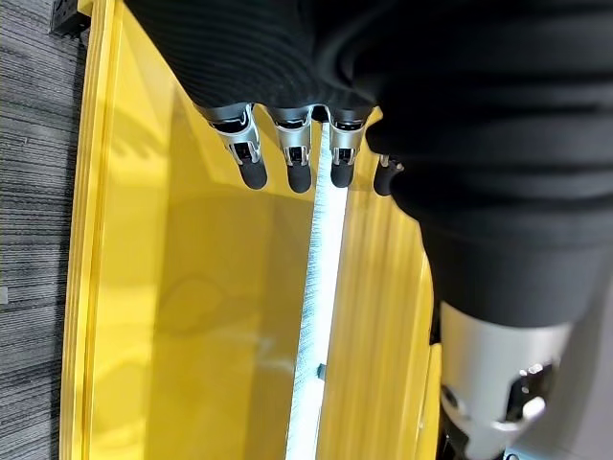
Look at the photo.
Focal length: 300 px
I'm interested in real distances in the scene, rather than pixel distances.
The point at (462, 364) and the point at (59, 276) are 661 millimetres apart.
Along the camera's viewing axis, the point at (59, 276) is 526 millimetres out.
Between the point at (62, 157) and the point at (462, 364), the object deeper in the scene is the point at (62, 157).
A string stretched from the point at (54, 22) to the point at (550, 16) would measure 662 millimetres.
